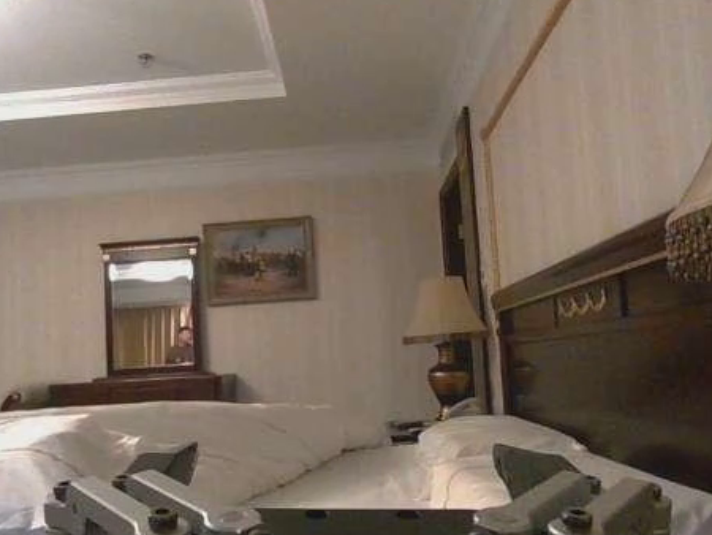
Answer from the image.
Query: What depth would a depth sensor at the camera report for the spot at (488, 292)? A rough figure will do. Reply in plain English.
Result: Roughly 3.0 m.
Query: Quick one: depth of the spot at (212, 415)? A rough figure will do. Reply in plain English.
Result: Looks like 1.6 m.
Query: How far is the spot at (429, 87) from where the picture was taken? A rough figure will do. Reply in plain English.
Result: Roughly 3.7 m.
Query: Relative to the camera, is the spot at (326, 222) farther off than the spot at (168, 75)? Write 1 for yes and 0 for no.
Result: 1
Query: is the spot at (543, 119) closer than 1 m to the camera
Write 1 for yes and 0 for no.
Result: 0
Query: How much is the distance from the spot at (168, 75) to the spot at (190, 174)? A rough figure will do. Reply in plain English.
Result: Around 1.1 m.
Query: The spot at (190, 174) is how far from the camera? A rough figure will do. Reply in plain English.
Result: Around 4.4 m.
